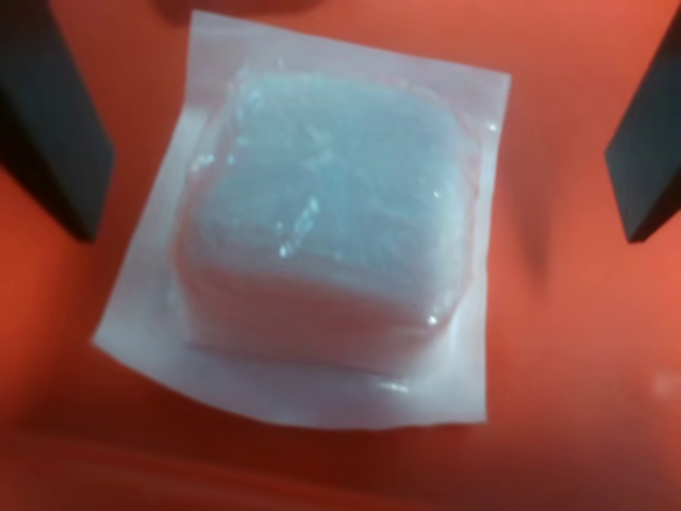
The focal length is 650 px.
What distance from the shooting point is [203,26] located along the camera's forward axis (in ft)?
0.504

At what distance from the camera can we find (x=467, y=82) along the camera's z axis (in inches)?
5.78

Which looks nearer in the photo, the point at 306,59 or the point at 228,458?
the point at 228,458

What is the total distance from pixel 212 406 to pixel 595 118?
0.111 meters

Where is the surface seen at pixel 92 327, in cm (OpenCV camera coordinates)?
(-4.7, 1.5, 12.2)

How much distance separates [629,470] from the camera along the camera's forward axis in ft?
0.378

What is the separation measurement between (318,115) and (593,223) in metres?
0.067

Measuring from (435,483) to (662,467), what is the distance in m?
0.041

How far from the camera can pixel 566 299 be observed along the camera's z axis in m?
0.132

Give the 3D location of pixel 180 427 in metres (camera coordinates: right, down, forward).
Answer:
(-0.028, 0.031, 0.114)

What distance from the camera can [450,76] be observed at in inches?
5.77

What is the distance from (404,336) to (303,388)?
0.020 metres

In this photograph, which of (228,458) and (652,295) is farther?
(652,295)

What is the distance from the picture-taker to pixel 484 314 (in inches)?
4.96

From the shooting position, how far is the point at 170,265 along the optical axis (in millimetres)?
125

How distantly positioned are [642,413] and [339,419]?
0.056 m

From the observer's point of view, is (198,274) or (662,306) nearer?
(198,274)

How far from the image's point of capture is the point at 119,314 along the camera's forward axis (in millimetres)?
122

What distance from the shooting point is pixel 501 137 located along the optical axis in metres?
0.152

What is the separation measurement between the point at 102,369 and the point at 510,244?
0.084 m

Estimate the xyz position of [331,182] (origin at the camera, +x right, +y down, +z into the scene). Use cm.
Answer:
(-0.2, -1.1, 10.8)
